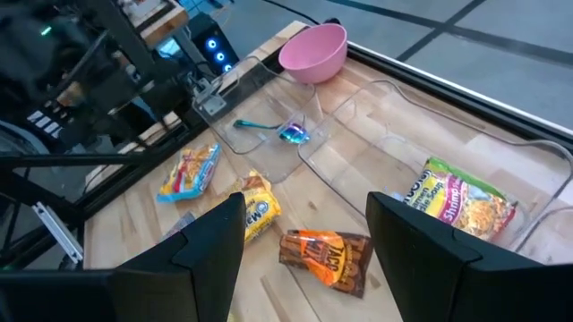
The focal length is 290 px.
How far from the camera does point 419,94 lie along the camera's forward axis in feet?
1.663

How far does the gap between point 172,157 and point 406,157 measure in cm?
52.6

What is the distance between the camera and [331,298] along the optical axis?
36.6 centimetres

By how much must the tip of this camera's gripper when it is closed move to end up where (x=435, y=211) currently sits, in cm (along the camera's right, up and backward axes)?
(16.1, -4.0, -22.1)

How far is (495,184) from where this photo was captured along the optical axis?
14.42 inches

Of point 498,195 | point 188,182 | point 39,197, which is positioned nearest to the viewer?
point 498,195

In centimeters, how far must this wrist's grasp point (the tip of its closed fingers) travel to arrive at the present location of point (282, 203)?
38.2

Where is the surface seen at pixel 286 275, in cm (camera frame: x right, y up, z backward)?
(0.2, -16.2, -40.8)

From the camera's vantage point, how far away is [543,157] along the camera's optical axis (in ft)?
1.186

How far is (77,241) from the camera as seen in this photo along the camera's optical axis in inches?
25.91

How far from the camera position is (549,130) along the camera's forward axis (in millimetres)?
367

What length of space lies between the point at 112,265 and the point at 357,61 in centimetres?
65.6

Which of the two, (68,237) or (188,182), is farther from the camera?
(68,237)

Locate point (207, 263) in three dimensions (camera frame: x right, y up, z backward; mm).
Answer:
(-18, -24, -68)

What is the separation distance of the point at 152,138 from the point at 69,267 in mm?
351

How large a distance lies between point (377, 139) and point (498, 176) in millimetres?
176

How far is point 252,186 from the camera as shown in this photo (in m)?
0.481

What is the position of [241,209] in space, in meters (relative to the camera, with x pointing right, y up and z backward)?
(-0.015, -0.016, -0.098)

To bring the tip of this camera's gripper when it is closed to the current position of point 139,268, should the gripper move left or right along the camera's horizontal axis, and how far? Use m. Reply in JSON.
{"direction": "left", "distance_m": 0.039}

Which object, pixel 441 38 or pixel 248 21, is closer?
pixel 441 38

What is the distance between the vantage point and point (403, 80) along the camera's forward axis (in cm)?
53.8

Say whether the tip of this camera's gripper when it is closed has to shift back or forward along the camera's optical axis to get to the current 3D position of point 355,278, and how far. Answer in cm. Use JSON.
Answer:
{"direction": "forward", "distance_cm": 25.2}

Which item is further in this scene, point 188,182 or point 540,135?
point 188,182

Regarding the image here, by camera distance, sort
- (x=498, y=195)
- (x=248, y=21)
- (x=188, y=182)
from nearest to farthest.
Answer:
(x=498, y=195) < (x=188, y=182) < (x=248, y=21)

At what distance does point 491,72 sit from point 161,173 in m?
1.704

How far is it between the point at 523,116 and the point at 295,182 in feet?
1.119

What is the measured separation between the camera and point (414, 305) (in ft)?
0.276
